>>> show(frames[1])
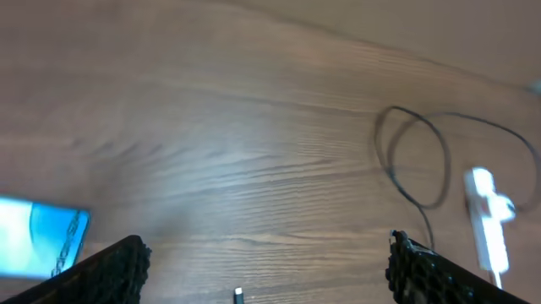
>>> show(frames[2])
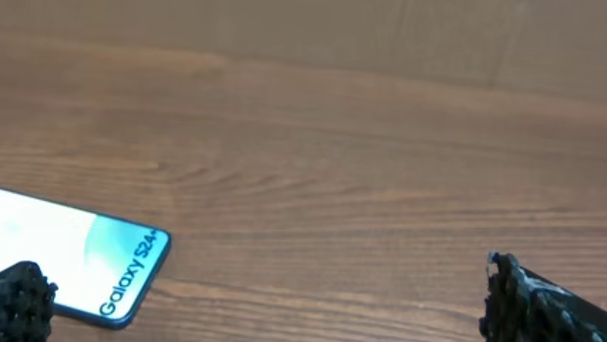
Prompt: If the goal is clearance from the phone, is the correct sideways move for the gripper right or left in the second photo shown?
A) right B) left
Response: A)

